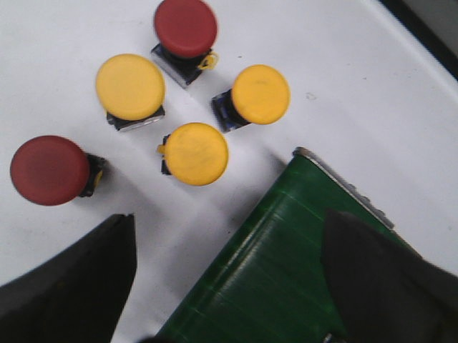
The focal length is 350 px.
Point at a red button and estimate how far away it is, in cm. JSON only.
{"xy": [50, 166], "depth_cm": 18.7}
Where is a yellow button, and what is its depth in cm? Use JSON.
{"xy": [129, 82], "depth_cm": 20.0}
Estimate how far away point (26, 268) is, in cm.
25.0
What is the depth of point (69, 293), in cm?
7.3
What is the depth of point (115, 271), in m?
0.098
